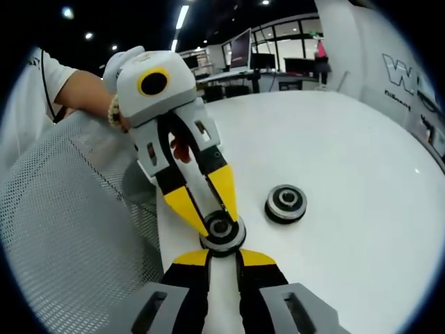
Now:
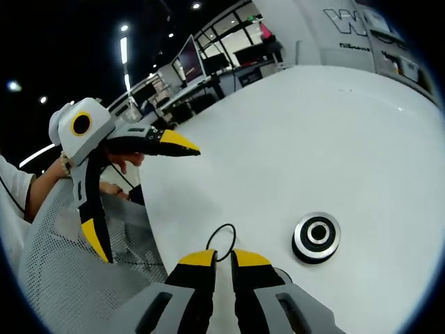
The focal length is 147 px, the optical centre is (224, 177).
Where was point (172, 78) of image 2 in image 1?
[217, 59]
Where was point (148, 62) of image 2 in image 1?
[200, 36]
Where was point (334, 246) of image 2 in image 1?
[296, 213]
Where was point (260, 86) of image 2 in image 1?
[295, 96]
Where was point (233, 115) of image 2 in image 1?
[259, 109]
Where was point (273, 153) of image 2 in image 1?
[277, 143]
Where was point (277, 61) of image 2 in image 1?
[321, 82]
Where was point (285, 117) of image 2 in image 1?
[300, 124]
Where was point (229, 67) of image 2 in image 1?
[275, 69]
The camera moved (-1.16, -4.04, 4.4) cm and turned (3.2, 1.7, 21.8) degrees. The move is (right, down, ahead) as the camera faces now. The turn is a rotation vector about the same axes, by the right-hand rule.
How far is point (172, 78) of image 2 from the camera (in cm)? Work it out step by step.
Same point in image 1: (217, 59)
Lens distortion: too large to triangulate
Depth by eye ≈ 344.0 cm
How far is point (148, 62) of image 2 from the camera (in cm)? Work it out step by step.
Same point in image 1: (200, 36)
Lens distortion: too large to triangulate
Depth by eye ≈ 283.1 cm
